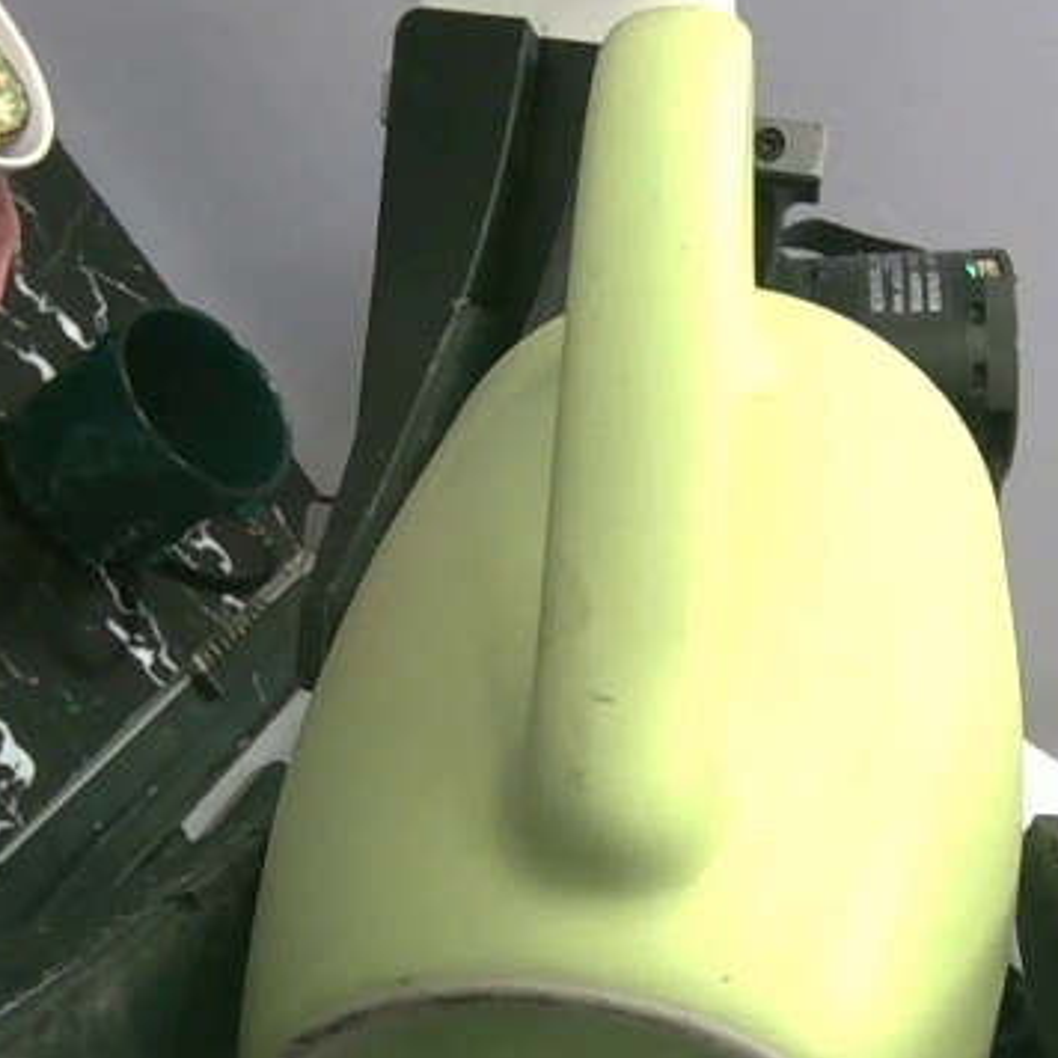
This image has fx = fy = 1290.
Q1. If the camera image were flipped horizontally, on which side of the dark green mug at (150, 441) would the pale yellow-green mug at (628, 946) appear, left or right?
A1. Left

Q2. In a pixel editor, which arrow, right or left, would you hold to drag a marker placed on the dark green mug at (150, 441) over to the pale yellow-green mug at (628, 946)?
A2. Right

